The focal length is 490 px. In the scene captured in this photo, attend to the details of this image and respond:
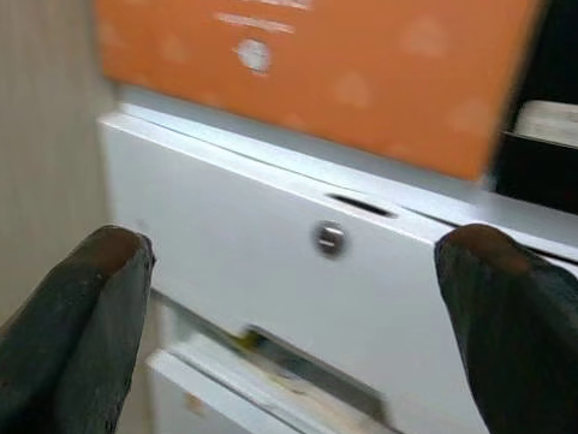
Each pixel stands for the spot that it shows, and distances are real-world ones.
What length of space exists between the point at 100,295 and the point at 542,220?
0.779ft

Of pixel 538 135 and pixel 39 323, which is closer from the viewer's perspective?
pixel 39 323

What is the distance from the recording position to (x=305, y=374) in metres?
0.420

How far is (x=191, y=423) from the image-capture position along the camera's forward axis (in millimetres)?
509

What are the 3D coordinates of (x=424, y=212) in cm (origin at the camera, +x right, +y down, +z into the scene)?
(7.2, -0.3, 26.7)

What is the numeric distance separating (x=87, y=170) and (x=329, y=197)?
0.193 m

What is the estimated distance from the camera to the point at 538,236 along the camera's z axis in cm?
25.2

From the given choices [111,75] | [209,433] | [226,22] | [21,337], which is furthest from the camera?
[209,433]

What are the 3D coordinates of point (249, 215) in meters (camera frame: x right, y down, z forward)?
(-0.027, -0.001, 0.332)

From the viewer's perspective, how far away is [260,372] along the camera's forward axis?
1.473 ft

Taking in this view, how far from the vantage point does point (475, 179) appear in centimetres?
25.9

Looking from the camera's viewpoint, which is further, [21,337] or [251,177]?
[251,177]

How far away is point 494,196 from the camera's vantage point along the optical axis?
261mm

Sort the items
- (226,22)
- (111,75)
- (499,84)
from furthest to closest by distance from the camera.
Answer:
(111,75)
(226,22)
(499,84)

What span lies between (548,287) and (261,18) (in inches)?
9.91

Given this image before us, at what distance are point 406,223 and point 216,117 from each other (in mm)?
149

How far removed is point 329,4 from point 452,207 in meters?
0.126

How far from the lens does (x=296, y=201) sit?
0.998 feet

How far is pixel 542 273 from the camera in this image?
75 mm

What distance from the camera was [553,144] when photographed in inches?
9.18

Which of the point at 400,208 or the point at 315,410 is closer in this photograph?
the point at 400,208

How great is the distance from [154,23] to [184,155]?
0.091 m

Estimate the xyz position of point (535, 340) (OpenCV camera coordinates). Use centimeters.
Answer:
(3.4, 1.7, 7.1)
